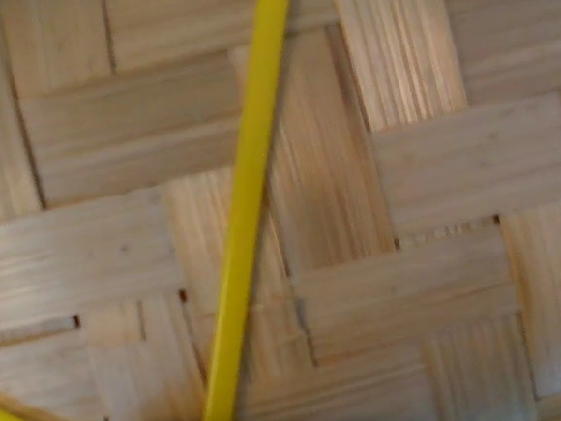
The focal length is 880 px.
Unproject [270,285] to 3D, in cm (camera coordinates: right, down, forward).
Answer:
(-0.1, 1.1, 12.4)

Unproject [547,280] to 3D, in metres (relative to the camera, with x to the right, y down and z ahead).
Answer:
(0.039, 0.010, 0.133)

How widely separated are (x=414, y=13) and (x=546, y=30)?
0.063 ft

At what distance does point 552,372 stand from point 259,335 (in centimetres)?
4.5

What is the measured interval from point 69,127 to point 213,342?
0.036m

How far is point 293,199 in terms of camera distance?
0.125 m

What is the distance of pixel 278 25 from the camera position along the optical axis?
0.407 feet

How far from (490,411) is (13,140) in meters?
0.080

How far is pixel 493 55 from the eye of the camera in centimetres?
13.0

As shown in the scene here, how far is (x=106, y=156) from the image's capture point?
121 mm

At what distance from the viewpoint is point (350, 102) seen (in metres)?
0.126

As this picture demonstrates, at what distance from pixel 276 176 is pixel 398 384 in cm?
3.5

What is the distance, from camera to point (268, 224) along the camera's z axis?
0.406 ft

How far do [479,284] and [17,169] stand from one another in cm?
6.8

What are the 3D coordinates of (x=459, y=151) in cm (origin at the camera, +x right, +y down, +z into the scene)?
(2.5, -0.8, 12.9)

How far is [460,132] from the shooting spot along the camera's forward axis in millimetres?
129

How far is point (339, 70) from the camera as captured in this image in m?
0.126

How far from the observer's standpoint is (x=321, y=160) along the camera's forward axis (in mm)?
125
